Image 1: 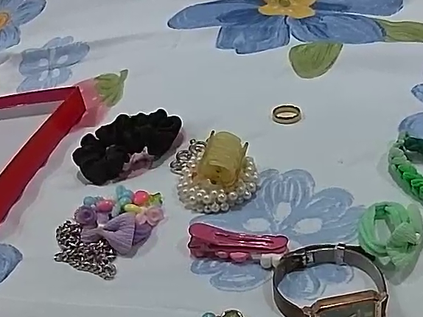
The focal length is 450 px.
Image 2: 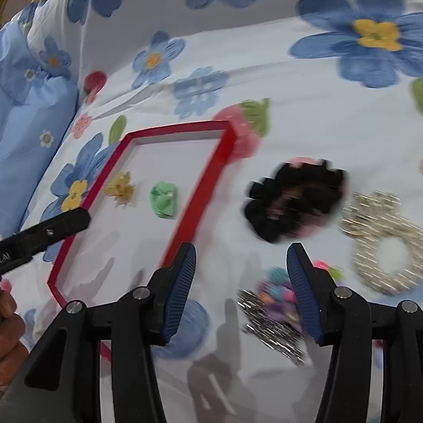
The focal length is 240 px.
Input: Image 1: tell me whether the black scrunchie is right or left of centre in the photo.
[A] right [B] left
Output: [B] left
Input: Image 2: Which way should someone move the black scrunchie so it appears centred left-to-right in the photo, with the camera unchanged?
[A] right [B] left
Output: [B] left
